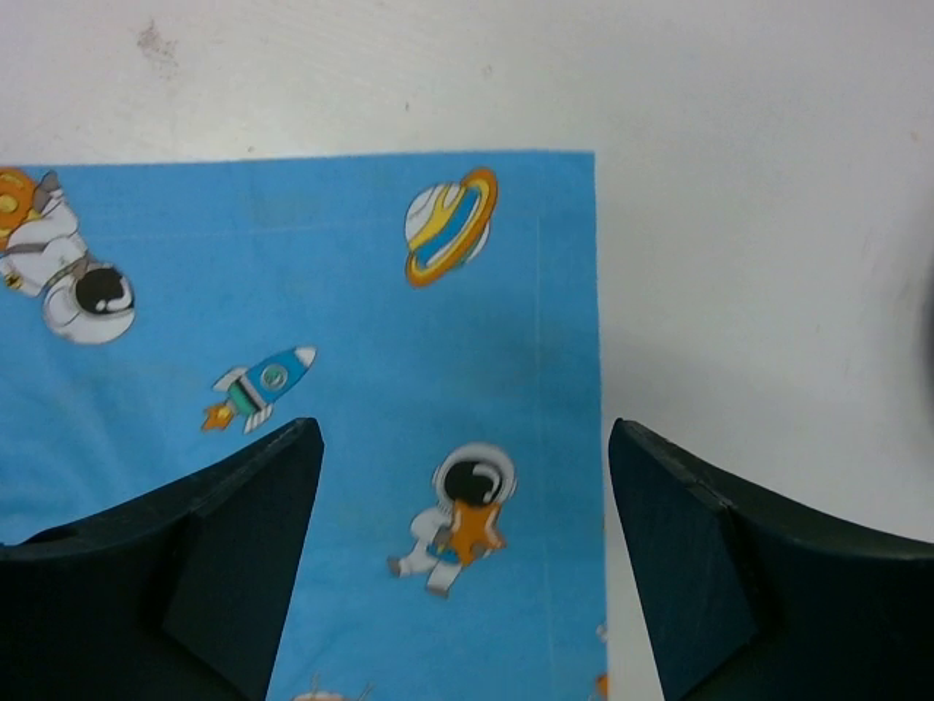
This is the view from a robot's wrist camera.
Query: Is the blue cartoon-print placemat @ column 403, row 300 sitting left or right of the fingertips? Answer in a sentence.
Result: Relative to the end effector, the blue cartoon-print placemat @ column 403, row 300 falls on the left.
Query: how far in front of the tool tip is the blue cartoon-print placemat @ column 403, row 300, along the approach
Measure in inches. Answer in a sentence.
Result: The forward offset of the blue cartoon-print placemat @ column 403, row 300 from the gripper's fingertips along the gripper's axis is 4.1 in.
